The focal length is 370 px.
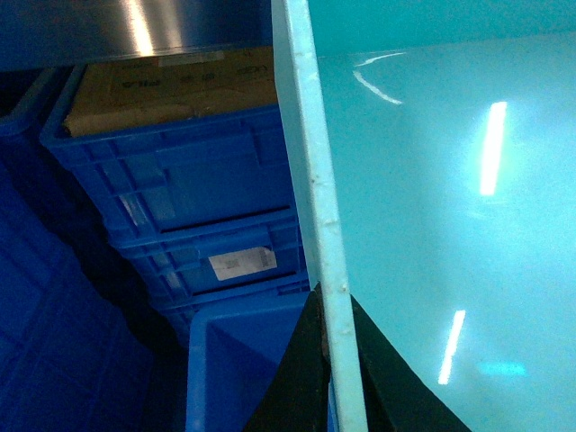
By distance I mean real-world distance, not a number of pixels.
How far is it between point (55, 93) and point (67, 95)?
0.03 meters

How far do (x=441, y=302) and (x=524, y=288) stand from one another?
4.3 centimetres

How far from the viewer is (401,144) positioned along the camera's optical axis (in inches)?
6.83

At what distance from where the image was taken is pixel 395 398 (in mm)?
65

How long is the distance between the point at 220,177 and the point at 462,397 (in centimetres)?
33.2

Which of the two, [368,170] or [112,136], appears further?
[112,136]

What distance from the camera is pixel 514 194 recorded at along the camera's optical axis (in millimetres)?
179

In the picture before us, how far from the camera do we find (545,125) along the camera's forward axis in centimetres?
18.5

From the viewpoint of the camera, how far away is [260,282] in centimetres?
56.4

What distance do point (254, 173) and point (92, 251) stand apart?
10.58 inches

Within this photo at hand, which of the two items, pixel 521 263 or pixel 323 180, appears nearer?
pixel 323 180

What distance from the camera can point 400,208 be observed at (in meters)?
0.17

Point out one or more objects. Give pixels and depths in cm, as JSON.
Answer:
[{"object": "brown cardboard box", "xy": [171, 89], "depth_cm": 44.6}]

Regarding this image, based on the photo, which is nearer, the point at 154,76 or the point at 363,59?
the point at 363,59

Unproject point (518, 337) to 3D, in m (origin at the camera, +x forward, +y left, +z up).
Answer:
(0.167, -0.103, -0.052)

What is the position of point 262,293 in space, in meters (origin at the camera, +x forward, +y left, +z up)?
(0.575, 0.053, -0.109)

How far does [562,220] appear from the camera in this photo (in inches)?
7.09

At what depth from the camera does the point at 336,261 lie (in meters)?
0.07
